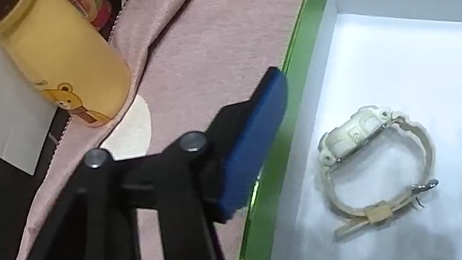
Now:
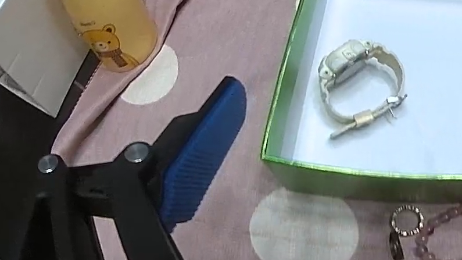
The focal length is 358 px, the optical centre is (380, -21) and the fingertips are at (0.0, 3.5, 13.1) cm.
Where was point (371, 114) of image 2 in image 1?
[388, 208]
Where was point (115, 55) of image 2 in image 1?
[80, 113]
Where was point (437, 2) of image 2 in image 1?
out of view
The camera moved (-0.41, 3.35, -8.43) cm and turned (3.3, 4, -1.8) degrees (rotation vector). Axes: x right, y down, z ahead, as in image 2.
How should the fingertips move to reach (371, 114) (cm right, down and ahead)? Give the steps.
Same point in image 1: (388, 208)
Lens distortion: too large to triangulate
Depth by eye ≈ 23.6 cm
Right of the camera ≈ -0.7 cm
Down from the camera ≈ 9.3 cm
From the fingertips = (right, down, depth) - fingertips = (-0.7, 9.3, 23.6) - (0.0, 3.5, 13.1) = (-0.7, 5.8, 10.5) cm
If I closed now, would that point be between the fingertips? no
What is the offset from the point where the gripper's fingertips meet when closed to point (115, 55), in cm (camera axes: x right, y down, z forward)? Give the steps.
Same point in image 1: (80, 113)
Lens distortion: too large to triangulate
Depth by eye ≈ 24.1 cm
Right of the camera ≈ -22.9 cm
Down from the camera ≈ 6.6 cm
From the fingertips = (right, down, depth) - fingertips = (-22.9, 6.6, 24.1) - (0.0, 3.5, 13.1) = (-22.9, 3.1, 11.0) cm
If I closed now, would that point be between the fingertips? no
